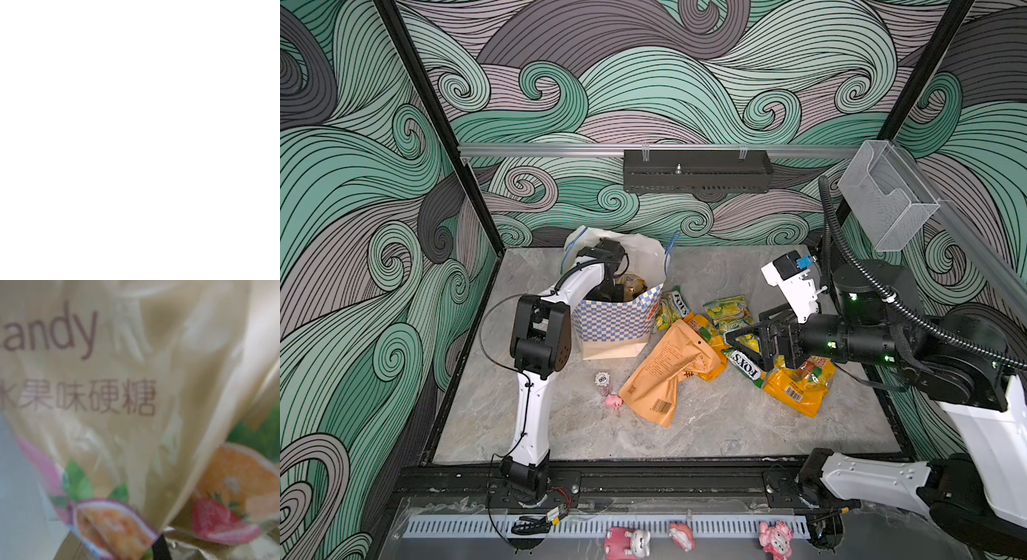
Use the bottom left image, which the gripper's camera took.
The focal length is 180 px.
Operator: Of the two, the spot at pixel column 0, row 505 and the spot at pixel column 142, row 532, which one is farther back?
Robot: The spot at pixel column 0, row 505
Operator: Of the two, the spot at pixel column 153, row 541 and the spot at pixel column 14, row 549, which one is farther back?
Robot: The spot at pixel column 14, row 549
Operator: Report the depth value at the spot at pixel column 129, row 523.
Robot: 7.3 centimeters
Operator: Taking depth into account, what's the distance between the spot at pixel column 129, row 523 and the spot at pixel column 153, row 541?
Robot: 1.2 centimeters
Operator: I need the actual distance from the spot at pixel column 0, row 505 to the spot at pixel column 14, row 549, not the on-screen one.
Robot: 4.4 centimeters
